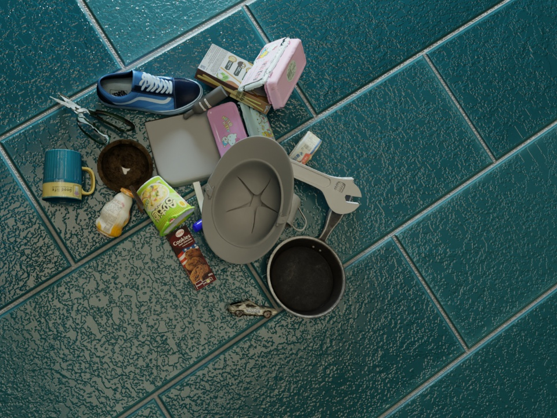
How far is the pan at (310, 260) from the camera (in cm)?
123.0
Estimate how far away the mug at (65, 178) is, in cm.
117.1
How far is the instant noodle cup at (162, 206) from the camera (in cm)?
117.9
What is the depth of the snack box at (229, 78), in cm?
123.8
